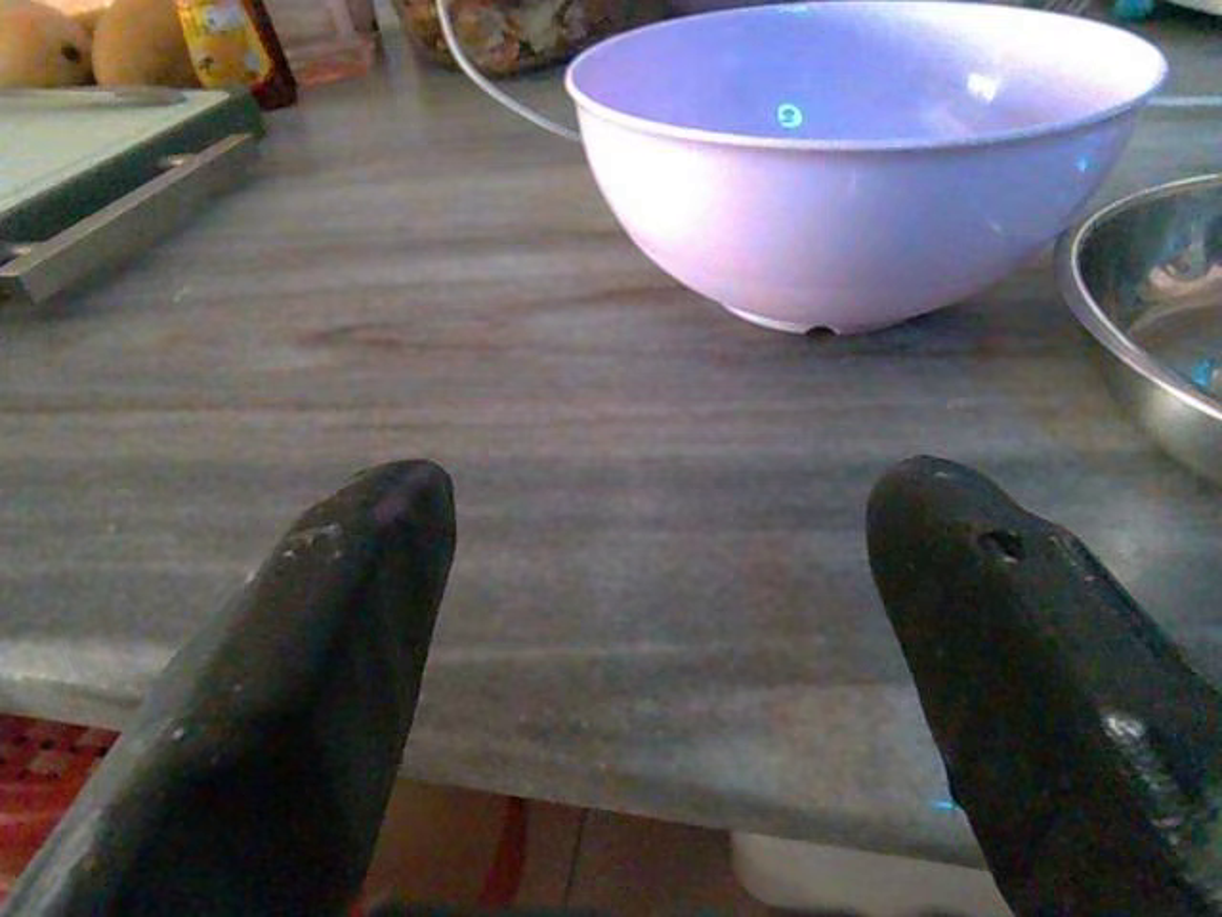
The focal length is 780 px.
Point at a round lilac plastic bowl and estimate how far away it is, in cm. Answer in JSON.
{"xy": [860, 161], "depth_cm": 14.3}
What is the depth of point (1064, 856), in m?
0.062
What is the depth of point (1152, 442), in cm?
16.4
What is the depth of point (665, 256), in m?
0.183
